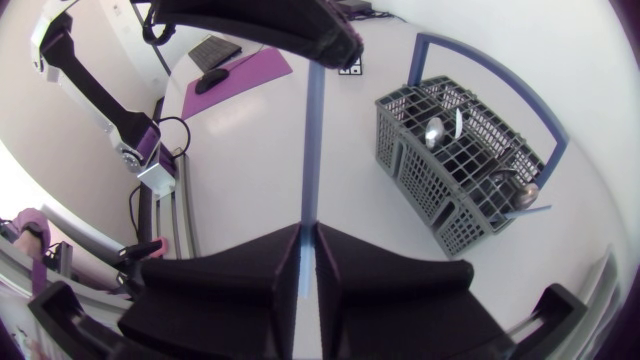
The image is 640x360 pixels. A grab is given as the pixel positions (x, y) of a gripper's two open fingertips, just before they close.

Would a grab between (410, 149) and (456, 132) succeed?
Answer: No

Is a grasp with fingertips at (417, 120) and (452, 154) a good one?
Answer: Yes

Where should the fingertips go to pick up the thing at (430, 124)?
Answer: [[424, 126], [442, 149]]

